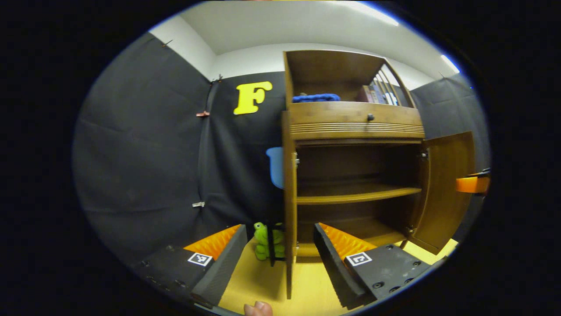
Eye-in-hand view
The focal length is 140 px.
### delta depth the spot at x=262, y=227 vs the spot at x=317, y=116 (mm)? A rough figure will do. Answer in JSON.
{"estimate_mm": 154}

### delta depth the spot at x=263, y=174 vs the spot at x=162, y=173 (mm)? A rough figure will do. Answer in JSON.
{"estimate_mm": 290}

### delta depth the spot at x=264, y=177 vs the spot at x=319, y=127 (mm)? A rough figure will do. Answer in JSON.
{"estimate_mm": 433}

### From where this photo was taken, how far away is the spot at x=199, y=210 (mm)? A rough figure will do. Answer in JSON.
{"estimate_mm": 801}

### what's the real distance the spot at x=263, y=174 to the spot at x=264, y=177
Measure in mm. A rough figure will do. Answer in JSON.
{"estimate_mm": 22}

### how far is it the spot at x=317, y=116 to the spot at x=319, y=127
Measure in mm. A rough figure will do. Answer in JSON.
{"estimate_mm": 41}

### I need the actual distance from the spot at x=162, y=173 to the spot at x=199, y=210, not the on-screen one. Measure in mm. A rough figure will do. Answer in JSON.
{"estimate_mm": 398}

